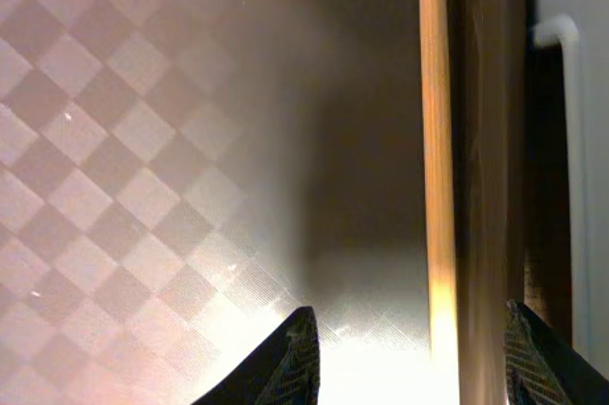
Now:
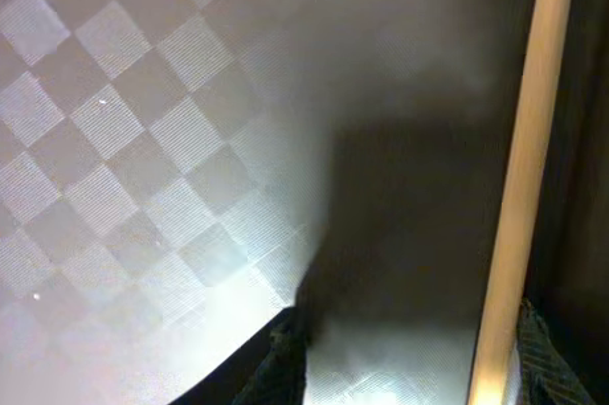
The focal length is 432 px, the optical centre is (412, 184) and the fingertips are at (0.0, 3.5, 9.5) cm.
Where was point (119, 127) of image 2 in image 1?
[86, 134]
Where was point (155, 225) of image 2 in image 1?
[131, 213]
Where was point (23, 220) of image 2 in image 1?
[14, 229]
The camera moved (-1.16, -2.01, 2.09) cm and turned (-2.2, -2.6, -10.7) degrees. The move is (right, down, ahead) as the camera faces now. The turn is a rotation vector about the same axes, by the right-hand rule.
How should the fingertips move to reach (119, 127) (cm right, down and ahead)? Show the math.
In image 1: (86, 134)
Lens distortion: small
Without the rotation = (86, 134) rotated by (2.2, 2.6, 10.7) degrees = (129, 62)
Disparity in y = 62 - 127 = -65 px
Pixels from centre = 62 - 184 = -122 px
Depth = (focal length * move down - pixels from centre * move ahead) / disparity = (432 * (-2.01) - (-122) * 2.09) / (-65) = (-868.32 - (-254.98)) / (-65) = -613.34 / (-65) = 9.4 cm
Right of the camera = (x - centre x) * depth / focal length = (119 - 412) * 9.4 / 432 = -6.4 cm
Down from the camera = (y - centre y) * depth / focal length = (127 - 184) * 9.4 / 432 = -1.2 cm
Offset = (right, down, depth) - fingertips = (-6.4, -1.2, 9.4) - (0.0, 3.5, 9.5) = (-6.4, -4.7, -0.1) cm
Between the fingers? no
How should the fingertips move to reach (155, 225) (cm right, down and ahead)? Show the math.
In image 1: (131, 213)
Lens distortion: small
Without the rotation = (131, 213) rotated by (2.2, 2.6, 10.7) degrees = (159, 146)
Disparity in y = 146 - 225 = -79 px
Pixels from centre = 146 - 184 = -38 px
Depth = (focal length * move down - pixels from centre * move ahead) / disparity = (432 * (-2.01) - (-38) * 2.09) / (-79) = (-868.32 - (-79.42)) / (-79) = -788.9 / (-79) = 10.0 cm
Right of the camera = (x - centre x) * depth / focal length = (155 - 412) * 10.0 / 432 = -5.9 cm
Down from the camera = (y - centre y) * depth / focal length = (225 - 184) * 10.0 / 432 = 0.9 cm
Offset = (right, down, depth) - fingertips = (-5.9, 0.9, 10.0) - (0.0, 3.5, 9.5) = (-5.9, -2.6, 0.5) cm
Between the fingers? no
